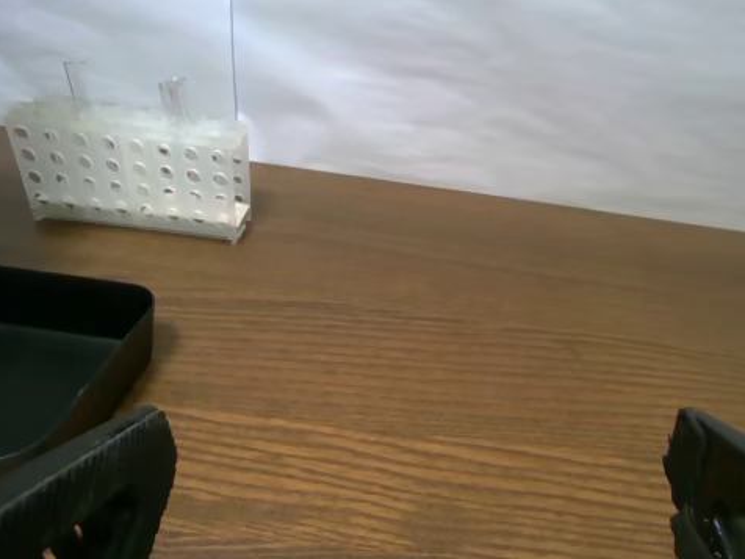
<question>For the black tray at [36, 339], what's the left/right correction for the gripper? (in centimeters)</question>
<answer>Left 25.8 cm</answer>
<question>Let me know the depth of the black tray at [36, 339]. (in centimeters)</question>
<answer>About 32.4 cm</answer>
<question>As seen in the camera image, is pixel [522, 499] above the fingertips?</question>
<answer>No</answer>
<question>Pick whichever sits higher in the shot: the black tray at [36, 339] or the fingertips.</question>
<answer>The black tray at [36, 339]</answer>
